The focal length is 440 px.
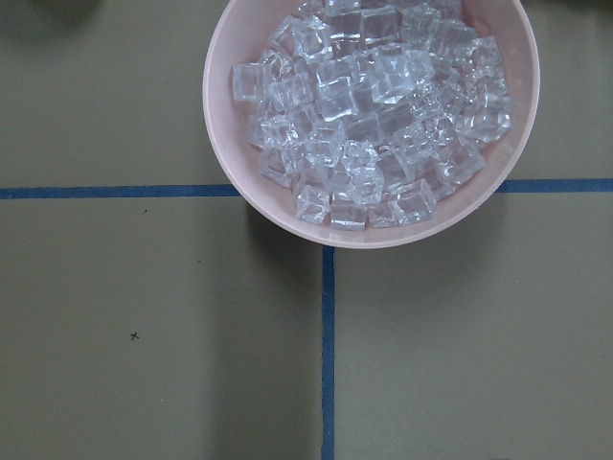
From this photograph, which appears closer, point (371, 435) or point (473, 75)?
point (473, 75)

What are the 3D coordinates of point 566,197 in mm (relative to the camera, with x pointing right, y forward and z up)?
(202, 345, 24)

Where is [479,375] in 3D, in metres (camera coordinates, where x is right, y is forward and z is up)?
(0.134, 0.347, -0.115)

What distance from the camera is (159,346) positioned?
379mm

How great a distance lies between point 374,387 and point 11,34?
0.455m

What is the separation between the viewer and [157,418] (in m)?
0.376

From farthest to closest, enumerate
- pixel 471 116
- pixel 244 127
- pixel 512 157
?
1. pixel 244 127
2. pixel 471 116
3. pixel 512 157

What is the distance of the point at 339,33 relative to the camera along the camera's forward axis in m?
0.311

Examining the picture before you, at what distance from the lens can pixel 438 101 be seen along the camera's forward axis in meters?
0.300

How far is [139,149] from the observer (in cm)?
39.0

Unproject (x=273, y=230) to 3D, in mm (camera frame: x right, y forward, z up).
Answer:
(-29, 372, -2)

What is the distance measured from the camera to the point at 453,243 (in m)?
0.353

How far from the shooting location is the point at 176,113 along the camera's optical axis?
387 mm

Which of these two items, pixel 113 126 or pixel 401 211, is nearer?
pixel 401 211

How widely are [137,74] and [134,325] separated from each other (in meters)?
0.221

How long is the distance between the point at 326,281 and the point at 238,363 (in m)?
0.101

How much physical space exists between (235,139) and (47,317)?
244mm

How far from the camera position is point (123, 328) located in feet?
1.258

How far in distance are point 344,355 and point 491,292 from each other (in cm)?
12.7

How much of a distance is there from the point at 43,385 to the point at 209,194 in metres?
0.225

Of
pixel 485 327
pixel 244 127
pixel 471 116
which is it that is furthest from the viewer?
pixel 485 327

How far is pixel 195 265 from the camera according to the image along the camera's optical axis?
1.241 feet

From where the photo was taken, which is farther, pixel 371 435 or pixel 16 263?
pixel 16 263
